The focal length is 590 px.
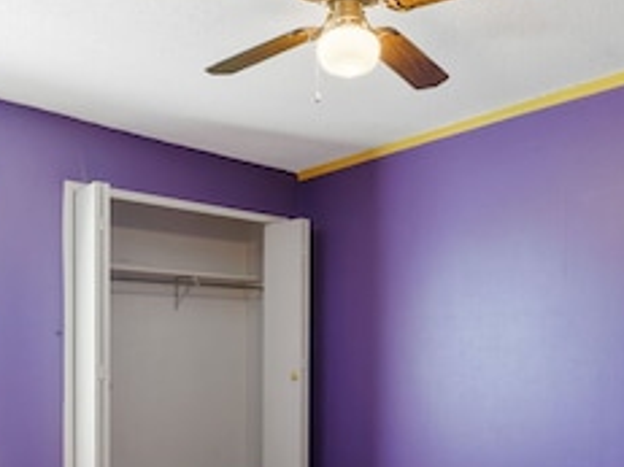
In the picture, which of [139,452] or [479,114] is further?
[139,452]

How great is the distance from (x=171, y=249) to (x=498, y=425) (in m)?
2.83

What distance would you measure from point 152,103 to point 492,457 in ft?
9.23

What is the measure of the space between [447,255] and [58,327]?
93.9 inches

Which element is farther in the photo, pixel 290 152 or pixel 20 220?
pixel 290 152

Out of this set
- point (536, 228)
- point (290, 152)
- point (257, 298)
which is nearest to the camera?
point (536, 228)

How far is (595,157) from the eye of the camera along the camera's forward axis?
305 centimetres

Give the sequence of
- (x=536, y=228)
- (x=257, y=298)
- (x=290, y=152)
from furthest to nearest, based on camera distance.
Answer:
1. (x=257, y=298)
2. (x=290, y=152)
3. (x=536, y=228)

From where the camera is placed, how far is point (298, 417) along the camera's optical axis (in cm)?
412

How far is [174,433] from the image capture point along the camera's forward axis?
181 inches

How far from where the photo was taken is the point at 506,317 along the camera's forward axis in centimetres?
329

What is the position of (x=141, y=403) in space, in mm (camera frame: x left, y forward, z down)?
(1301, 4483, 1364)

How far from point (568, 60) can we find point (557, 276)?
1.07m

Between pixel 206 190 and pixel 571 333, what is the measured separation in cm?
262

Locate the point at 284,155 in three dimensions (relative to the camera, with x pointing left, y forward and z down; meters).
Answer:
(0.17, 4.44, -0.50)

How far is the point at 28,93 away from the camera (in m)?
3.47

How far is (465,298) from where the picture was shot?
3.53 meters

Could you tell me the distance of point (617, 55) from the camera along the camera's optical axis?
2.84 m

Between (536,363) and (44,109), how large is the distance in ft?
10.4

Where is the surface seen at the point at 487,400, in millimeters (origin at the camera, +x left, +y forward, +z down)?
(-1049, 3301, 1019)

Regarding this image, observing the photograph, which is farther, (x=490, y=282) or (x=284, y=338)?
(x=284, y=338)

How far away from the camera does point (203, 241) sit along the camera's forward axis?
4962mm

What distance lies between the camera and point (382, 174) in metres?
4.20
